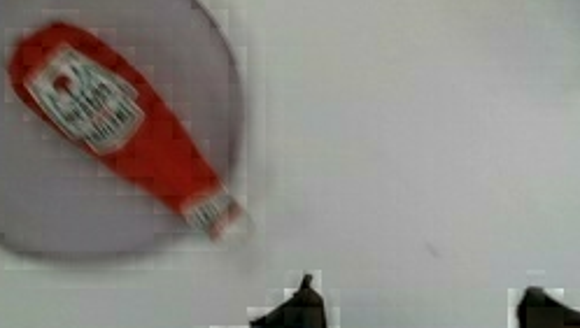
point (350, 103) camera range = 55.7 centimetres
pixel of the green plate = no green plate in view
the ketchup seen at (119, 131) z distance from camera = 49.8 centimetres
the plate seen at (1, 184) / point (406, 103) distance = 30.9 centimetres
